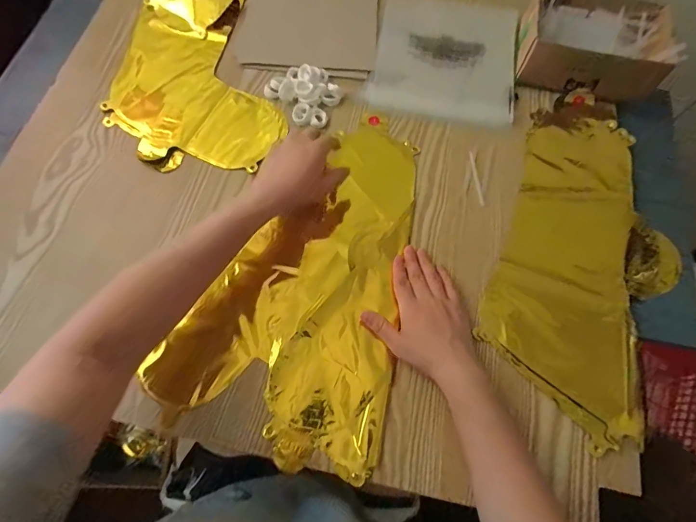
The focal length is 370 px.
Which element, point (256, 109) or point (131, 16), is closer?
point (256, 109)

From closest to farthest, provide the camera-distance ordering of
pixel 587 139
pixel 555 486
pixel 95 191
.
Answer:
1. pixel 555 486
2. pixel 95 191
3. pixel 587 139

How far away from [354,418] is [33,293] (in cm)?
39.5

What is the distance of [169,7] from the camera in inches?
22.99

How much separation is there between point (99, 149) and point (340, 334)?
409 mm

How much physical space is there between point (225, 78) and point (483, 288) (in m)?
0.468

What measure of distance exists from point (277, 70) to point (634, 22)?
20.38 inches

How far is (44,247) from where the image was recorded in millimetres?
446

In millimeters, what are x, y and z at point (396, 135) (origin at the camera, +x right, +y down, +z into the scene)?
(68, -174, 514)

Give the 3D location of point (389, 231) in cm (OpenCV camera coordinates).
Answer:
(5.2, -3.6, 45.8)

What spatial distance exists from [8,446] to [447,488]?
0.346 m

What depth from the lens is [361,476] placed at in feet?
1.170

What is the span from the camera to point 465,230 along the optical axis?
1.513 feet

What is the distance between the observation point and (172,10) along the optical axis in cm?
58.5

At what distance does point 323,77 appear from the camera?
531 mm

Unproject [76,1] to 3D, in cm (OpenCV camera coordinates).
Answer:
(-46.8, -44.7, 63.9)

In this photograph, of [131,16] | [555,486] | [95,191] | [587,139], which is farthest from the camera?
[131,16]

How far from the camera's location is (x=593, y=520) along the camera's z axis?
1.168 ft

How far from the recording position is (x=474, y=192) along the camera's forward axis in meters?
0.480

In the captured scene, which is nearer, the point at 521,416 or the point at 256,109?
the point at 521,416

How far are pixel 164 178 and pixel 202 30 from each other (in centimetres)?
25.9

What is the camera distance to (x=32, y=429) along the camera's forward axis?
233 millimetres

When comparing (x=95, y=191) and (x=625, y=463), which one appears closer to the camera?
(x=625, y=463)
